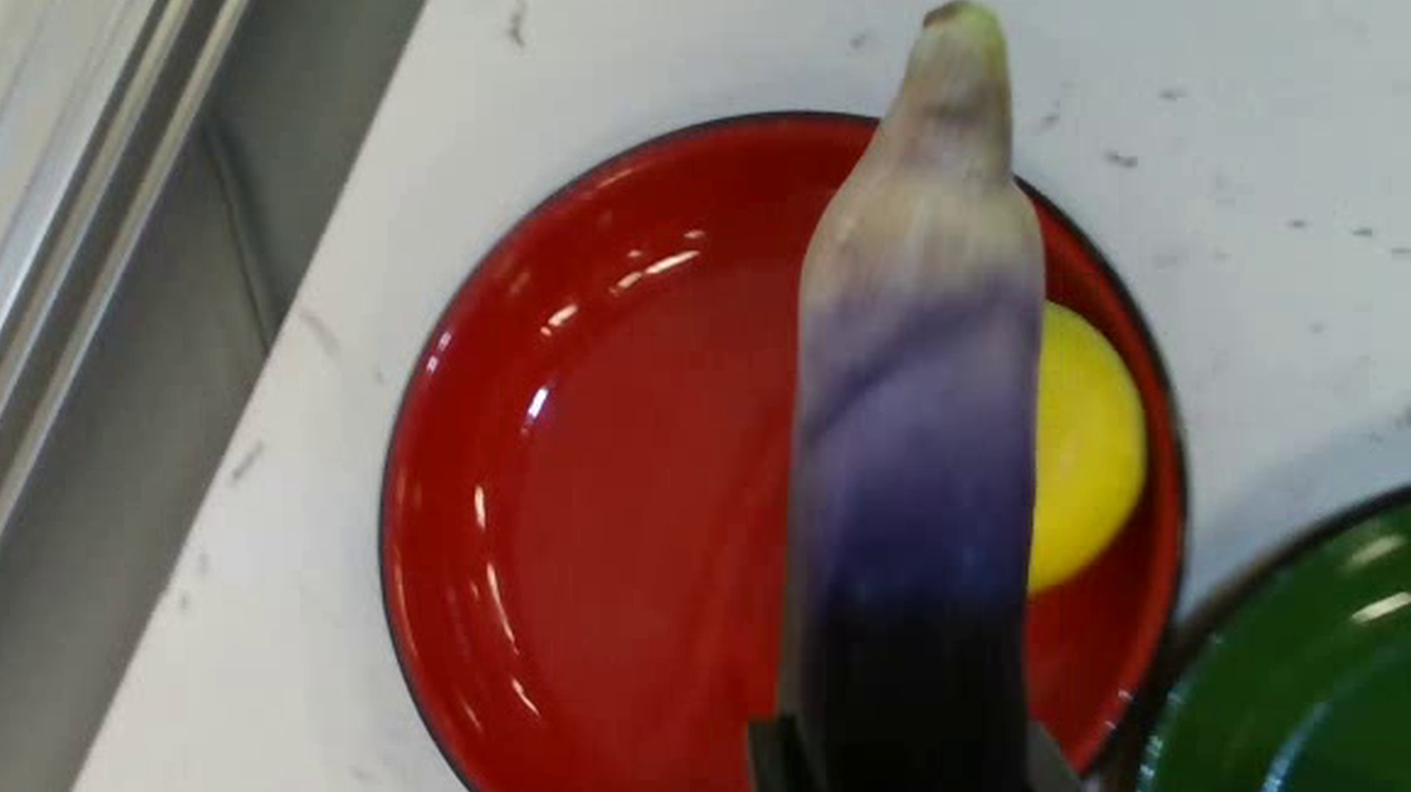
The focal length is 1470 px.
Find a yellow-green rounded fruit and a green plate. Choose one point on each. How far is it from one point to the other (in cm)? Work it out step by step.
Yellow-green rounded fruit: pixel (1088, 400), depth ≈ 38.8 cm
Green plate: pixel (1278, 751), depth ≈ 41.7 cm
Offset in the image plane ≈ 11.4 cm
Depth offset = 41.7 - 38.8 = 2.9 cm
Straight-line distance = sqrt(offset in the image plane^2 + depth offset^2) = sqrt(11.4^2 + 2.9^2) = 11.8 cm
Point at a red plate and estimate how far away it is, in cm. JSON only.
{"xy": [586, 486], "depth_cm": 49.5}
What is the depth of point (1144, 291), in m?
0.45
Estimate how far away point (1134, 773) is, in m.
0.41
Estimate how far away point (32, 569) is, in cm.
70.0
